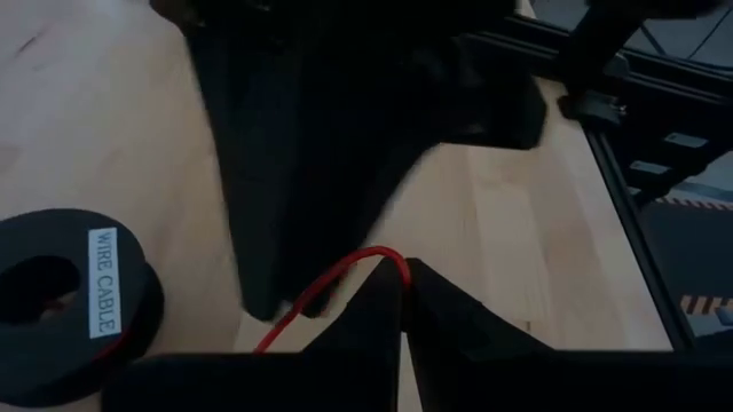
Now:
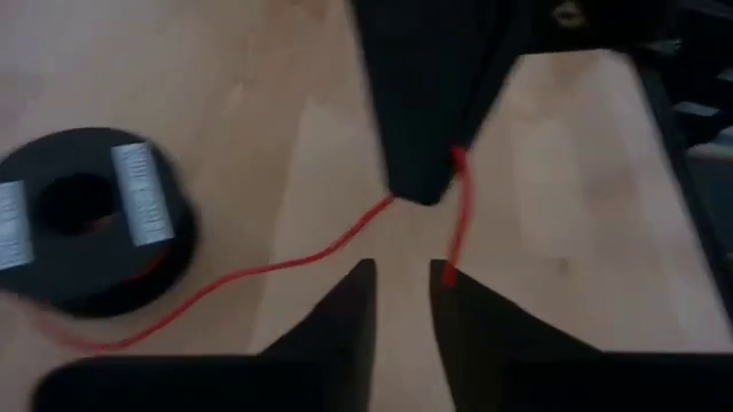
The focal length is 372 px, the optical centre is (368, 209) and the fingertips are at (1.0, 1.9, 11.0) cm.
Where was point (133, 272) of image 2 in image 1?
[87, 359]
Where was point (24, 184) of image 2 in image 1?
out of view
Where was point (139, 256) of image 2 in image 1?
[91, 347]
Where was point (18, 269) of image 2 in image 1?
out of view
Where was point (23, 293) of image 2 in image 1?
out of view
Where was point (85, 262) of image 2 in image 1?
[38, 354]
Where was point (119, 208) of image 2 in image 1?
[81, 294]
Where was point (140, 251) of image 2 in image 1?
[94, 342]
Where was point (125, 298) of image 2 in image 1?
[84, 382]
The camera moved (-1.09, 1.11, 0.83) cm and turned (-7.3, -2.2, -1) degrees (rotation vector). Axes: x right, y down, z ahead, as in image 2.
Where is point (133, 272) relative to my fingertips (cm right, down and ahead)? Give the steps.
Same point in image 1: (87, 359)
Lens distortion: small
With the camera's turn undone = (87, 359) rotated by (7.3, 2.2, 1) degrees = (117, 299)
Shift in y = 299 - 272 = 27 px
Pixels from centre = 299 - 209 = 90 px
Depth = (focal length * move down - pixels from centre * move ahead) / shift = (372 * 1.11 - 90 * 0.83) / 27 = (412.92 - 74.7) / 27 = 338.22 / 27 = 12.5 cm
Right of the camera = (x - centre x) * depth / focal length = (133 - 368) * 12.5 / 372 = -7.9 cm
Down from the camera = (y - centre y) * depth / focal length = (272 - 209) * 12.5 / 372 = 2.1 cm
From the fingertips = (right, down, depth) - fingertips = (-7.9, 2.1, 12.5) - (1.0, 1.9, 11.0) = (-8.9, 0.2, 1.5) cm
If I closed now, would that point be between the fingertips? no
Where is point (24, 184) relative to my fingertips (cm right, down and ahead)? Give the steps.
Same point in image 1: out of view, so can't triangulate
Depth by eye ~ 12.7 cm
Right of the camera ~ -11.9 cm
Down from the camera ~ -0.8 cm
From the fingertips = (right, down, depth) - fingertips = (-11.9, -0.8, 12.7) - (1.0, 1.9, 11.0) = (-12.9, -2.7, 1.7) cm
If I closed now, would that point be between the fingertips? no
